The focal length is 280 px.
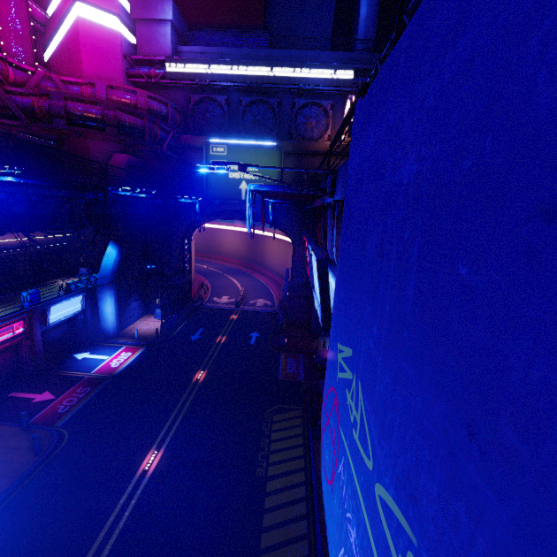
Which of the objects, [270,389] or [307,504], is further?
[270,389]

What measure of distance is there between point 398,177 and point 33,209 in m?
15.4

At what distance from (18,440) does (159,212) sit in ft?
55.6

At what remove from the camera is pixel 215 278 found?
50.5 meters

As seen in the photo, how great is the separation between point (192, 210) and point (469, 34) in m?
30.3

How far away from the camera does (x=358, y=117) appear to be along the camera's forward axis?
4.01 m

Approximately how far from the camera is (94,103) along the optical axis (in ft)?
75.7

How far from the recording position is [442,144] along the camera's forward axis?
1.63 m

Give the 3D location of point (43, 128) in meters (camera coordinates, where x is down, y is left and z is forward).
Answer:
(-9.82, 15.39, 18.56)

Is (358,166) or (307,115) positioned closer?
(358,166)

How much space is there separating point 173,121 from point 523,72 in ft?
102

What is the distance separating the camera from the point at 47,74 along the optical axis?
21.5 meters

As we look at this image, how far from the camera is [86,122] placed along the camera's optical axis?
19136mm

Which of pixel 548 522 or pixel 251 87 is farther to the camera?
pixel 251 87

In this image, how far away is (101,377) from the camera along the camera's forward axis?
19991mm

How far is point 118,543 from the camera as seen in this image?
33.8 ft

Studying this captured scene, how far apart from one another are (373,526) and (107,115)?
24.8m

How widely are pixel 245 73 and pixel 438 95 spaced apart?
31484mm

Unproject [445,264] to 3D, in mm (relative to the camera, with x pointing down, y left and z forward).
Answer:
(-72, -885, 1506)

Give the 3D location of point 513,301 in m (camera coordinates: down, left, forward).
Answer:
(0.08, -0.86, 1.04)

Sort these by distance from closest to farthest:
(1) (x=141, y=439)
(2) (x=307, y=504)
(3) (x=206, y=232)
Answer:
(2) (x=307, y=504), (1) (x=141, y=439), (3) (x=206, y=232)

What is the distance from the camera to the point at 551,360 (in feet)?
2.86

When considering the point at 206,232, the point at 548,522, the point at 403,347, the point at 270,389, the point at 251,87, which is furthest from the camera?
the point at 206,232
